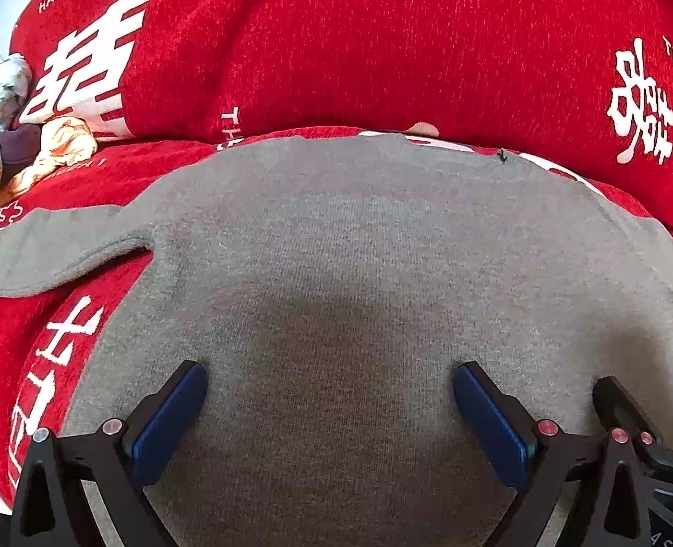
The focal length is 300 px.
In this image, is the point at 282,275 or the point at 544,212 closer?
the point at 282,275

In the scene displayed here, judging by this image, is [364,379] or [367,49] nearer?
[364,379]

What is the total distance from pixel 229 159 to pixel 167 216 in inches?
3.73

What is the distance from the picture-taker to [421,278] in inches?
5.50

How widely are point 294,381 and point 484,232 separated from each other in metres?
0.14

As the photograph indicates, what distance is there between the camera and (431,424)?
0.303 feet

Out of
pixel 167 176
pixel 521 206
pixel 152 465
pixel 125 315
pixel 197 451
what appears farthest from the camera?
pixel 167 176

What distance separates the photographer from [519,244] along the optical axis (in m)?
0.16

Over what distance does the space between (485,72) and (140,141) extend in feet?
1.63

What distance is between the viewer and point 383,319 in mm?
123

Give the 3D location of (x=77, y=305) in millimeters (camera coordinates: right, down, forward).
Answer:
(-183, 22, 148)

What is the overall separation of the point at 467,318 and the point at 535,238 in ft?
0.32

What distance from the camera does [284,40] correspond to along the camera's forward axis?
25.4 centimetres

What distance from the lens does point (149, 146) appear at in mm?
349

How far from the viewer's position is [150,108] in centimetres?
31.1

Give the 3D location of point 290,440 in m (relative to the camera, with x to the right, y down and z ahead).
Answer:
(-0.016, 0.058, 0.090)

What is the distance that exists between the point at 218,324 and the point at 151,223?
10.8 cm

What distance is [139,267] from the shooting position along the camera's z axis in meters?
0.16

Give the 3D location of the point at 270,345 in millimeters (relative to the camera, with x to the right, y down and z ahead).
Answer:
(-26, 29, 114)

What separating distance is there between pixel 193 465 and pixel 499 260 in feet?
0.58

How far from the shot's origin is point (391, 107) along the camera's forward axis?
299 millimetres

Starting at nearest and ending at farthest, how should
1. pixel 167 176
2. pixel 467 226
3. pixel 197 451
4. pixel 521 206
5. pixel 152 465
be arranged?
1. pixel 152 465
2. pixel 197 451
3. pixel 467 226
4. pixel 521 206
5. pixel 167 176

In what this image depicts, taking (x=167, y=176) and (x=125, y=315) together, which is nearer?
(x=125, y=315)
